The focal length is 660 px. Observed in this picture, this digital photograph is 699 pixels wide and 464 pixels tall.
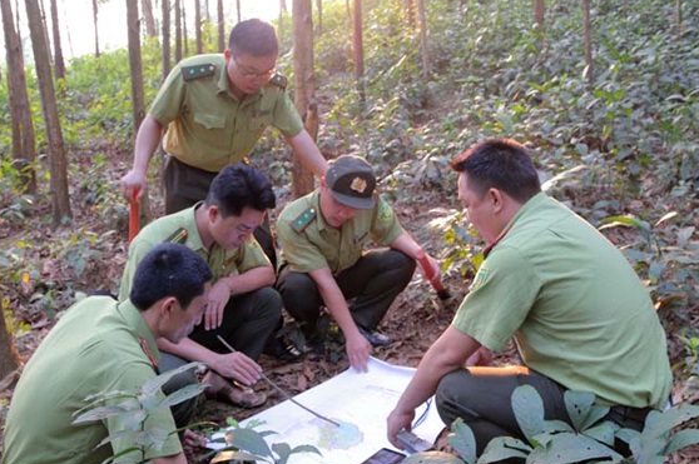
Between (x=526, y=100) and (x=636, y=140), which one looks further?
(x=526, y=100)

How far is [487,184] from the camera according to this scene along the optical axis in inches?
89.3

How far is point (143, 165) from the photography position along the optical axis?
344cm

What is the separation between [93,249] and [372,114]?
4.67m

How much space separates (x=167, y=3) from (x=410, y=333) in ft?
19.7

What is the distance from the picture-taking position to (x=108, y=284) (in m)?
4.97

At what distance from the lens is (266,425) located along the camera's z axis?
9.55ft

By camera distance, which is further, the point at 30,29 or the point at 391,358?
the point at 30,29

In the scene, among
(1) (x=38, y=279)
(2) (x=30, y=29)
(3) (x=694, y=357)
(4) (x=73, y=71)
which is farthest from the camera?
(4) (x=73, y=71)

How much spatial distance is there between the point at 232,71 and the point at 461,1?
11.2 m

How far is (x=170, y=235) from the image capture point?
3047 mm

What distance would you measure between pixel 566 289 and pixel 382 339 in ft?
5.91

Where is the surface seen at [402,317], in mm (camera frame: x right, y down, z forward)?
(330, 527, 4069)

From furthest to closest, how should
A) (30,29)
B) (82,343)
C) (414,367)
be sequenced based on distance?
(30,29) > (414,367) > (82,343)

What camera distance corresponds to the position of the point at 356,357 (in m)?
3.31

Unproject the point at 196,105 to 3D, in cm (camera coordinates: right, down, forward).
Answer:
(-86, -71, 370)

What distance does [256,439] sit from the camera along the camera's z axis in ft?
6.14

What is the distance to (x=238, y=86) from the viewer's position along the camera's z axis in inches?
142

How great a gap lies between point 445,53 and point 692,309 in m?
8.09

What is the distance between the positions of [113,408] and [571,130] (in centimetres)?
468

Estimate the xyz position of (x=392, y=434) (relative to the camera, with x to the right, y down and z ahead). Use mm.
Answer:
(161, 754, 2439)

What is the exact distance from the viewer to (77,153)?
32.2 feet

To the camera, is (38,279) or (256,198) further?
(38,279)
